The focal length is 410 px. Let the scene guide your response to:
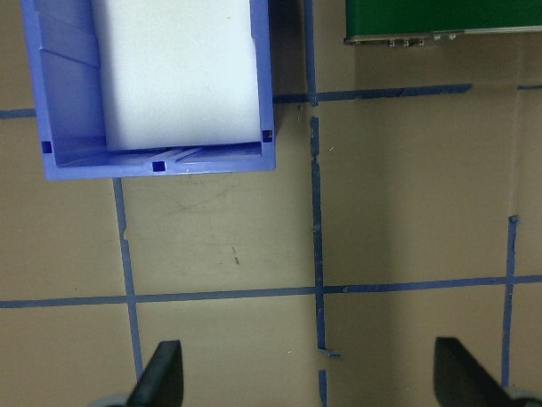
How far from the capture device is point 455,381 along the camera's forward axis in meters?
0.12

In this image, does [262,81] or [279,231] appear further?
[279,231]

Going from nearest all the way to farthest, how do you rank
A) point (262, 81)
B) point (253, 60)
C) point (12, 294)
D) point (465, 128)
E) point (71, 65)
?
point (262, 81), point (71, 65), point (253, 60), point (465, 128), point (12, 294)

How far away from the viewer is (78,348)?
1.805 ft

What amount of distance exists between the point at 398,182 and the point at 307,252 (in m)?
0.14

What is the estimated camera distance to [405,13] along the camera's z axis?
39.3cm

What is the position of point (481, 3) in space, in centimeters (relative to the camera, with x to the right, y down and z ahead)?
(20.1, -19.1, 38.9)

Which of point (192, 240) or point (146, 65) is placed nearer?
point (146, 65)

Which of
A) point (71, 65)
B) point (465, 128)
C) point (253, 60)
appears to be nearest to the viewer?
point (71, 65)

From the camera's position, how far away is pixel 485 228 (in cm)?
50.4

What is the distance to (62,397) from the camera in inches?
22.29

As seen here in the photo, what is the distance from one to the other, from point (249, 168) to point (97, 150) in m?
0.19

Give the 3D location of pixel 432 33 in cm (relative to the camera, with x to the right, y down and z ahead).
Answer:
(15.7, -16.5, 39.6)

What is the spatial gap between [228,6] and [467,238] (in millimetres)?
388

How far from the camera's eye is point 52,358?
55.4cm

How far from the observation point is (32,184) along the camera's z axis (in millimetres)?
506

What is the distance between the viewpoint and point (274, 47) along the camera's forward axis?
1.530ft

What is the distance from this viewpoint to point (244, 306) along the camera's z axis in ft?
1.75

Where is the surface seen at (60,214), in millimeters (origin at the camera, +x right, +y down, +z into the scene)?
(-262, 13, 513)

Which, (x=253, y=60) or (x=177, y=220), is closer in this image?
(x=253, y=60)

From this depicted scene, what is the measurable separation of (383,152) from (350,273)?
0.512 feet

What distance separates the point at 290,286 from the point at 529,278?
0.988 ft

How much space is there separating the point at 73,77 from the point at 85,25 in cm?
6.7
